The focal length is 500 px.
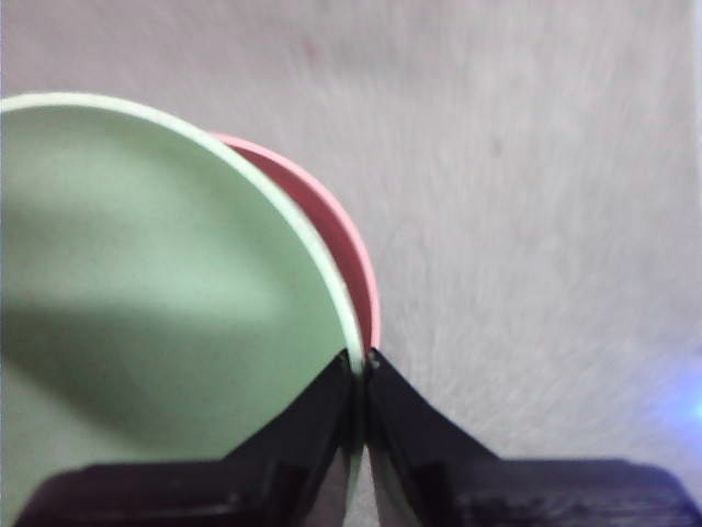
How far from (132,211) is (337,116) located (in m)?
0.24

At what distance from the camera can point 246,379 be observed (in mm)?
171

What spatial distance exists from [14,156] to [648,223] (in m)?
0.40

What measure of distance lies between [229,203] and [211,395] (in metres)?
0.07

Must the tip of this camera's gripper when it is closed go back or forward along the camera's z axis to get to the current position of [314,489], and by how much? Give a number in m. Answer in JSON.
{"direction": "back", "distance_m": 0.056}

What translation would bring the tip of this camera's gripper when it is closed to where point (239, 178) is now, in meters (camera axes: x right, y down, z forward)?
(-0.033, -0.051, 0.005)

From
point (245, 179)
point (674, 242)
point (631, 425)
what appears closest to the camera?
point (245, 179)

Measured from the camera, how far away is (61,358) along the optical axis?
171mm

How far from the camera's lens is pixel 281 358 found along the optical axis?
165mm

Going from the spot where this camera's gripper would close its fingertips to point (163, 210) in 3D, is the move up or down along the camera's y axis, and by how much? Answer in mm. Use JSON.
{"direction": "up", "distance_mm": 44}

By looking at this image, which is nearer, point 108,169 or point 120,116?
point 120,116

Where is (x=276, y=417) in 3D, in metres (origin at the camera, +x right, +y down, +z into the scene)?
(-0.015, 0.028, 0.092)

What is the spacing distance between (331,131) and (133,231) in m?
0.23

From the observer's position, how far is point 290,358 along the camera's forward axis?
0.16 metres

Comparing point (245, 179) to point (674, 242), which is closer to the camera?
point (245, 179)

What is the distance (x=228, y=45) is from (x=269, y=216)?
0.28 metres

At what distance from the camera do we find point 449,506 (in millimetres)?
52

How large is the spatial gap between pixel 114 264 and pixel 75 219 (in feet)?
0.06

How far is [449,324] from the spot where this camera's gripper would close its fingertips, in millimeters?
235

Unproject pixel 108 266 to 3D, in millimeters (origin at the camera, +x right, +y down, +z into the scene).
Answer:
(-84, 1, 167)

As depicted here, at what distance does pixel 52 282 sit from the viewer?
16.5cm

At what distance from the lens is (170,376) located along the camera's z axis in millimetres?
176

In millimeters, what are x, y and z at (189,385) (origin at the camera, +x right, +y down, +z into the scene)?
(-60, 43, 175)

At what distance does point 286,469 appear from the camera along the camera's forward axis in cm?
6.2

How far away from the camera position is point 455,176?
0.38 metres

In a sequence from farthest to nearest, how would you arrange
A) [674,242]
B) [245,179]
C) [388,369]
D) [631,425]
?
[674,242]
[631,425]
[245,179]
[388,369]

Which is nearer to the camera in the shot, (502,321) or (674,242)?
(502,321)
